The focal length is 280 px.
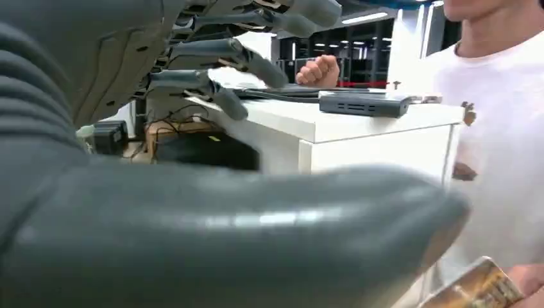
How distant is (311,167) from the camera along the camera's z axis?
216 mm

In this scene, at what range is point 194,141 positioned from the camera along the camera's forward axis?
0.658 m

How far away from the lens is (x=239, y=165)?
2.207ft

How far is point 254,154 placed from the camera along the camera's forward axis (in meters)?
0.691

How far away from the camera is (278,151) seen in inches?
23.98

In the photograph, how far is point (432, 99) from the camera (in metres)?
0.318

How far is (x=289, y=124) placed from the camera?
0.760 ft
